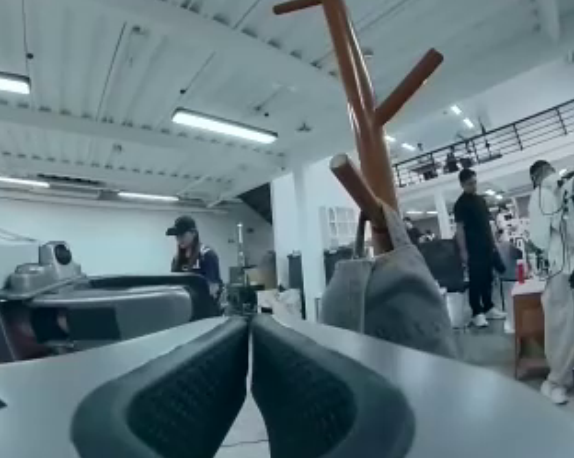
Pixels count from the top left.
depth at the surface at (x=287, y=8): 0.3 m
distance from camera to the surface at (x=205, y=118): 2.3 m
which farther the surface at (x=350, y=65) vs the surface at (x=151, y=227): the surface at (x=151, y=227)
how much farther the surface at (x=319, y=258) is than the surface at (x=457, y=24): 2.1 m
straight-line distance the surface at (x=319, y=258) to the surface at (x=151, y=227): 2.8 m
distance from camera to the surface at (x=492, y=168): 5.0 m
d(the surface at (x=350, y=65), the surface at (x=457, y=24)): 2.4 m
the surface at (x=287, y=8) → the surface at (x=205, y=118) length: 2.1 m
